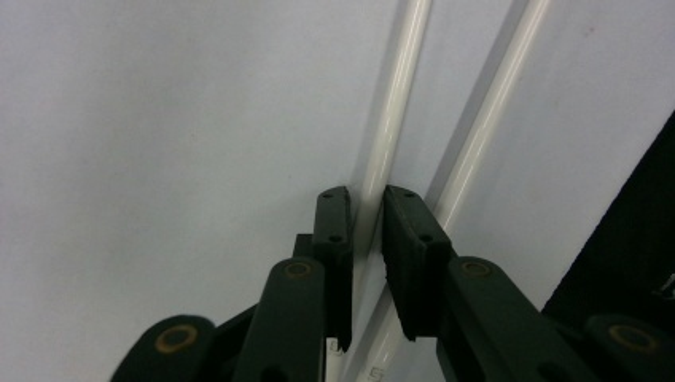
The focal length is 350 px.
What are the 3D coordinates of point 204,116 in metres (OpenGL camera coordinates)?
(-0.040, 0.023, -0.105)

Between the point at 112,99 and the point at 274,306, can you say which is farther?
the point at 112,99

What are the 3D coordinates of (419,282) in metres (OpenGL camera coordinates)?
(0.017, -0.019, -0.071)

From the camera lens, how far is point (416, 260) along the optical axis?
7.1cm

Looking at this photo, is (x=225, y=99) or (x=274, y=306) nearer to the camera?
(x=274, y=306)

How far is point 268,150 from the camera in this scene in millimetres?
107

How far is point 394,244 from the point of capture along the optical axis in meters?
0.085

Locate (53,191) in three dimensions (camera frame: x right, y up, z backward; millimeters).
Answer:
(-91, 0, -109)

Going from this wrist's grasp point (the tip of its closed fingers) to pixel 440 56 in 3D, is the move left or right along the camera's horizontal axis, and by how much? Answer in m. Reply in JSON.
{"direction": "right", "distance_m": 0.021}

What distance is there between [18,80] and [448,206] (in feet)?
0.446

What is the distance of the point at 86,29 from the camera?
3.94 inches

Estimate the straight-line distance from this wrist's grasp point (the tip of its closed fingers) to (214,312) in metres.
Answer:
0.061

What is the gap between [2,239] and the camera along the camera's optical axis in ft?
0.367

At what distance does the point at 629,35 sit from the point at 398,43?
6.7 centimetres

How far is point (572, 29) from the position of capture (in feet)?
0.327

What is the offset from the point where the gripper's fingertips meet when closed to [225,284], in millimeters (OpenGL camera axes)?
(-47, -23, -1)

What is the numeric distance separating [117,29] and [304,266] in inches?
3.59

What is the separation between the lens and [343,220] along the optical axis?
0.079 m

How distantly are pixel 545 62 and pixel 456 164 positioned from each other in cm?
3.9

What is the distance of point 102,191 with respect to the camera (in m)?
0.109

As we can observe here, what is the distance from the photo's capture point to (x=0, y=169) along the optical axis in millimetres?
108

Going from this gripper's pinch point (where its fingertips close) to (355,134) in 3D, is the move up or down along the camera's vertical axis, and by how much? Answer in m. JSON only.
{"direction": "up", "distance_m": 0.025}

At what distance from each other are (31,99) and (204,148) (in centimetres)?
5.4

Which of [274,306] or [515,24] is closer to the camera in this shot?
[274,306]

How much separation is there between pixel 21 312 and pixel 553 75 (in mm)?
188
